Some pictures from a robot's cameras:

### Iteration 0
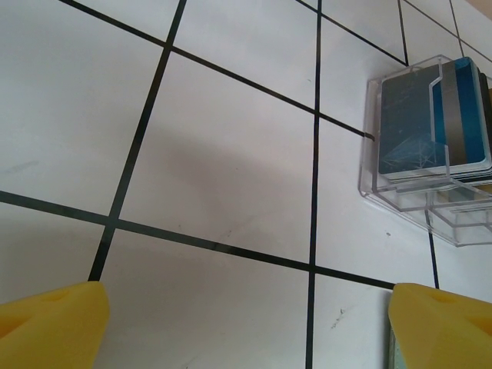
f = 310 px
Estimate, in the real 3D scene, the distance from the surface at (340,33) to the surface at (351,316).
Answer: 211mm
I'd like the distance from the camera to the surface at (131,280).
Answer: 119mm

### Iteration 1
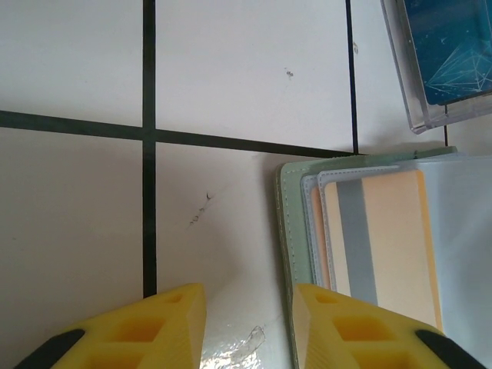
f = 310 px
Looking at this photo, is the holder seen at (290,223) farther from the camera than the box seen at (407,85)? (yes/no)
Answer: No
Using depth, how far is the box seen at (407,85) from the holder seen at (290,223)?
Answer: 125mm
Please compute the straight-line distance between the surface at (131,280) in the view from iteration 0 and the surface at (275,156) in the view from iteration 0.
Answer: 97mm
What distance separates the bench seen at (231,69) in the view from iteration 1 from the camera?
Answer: 109mm
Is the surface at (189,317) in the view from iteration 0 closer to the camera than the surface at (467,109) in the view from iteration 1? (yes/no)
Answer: Yes
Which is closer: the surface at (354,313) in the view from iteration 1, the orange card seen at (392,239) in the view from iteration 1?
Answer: The surface at (354,313) in the view from iteration 1
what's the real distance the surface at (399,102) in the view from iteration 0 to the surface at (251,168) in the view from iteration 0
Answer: 124mm
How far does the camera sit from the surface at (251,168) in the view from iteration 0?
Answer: 161mm
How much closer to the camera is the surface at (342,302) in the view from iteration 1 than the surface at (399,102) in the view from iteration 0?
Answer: 132mm
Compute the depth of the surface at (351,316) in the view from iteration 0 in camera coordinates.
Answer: 159mm
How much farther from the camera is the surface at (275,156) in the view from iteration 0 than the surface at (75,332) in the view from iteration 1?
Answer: 109mm
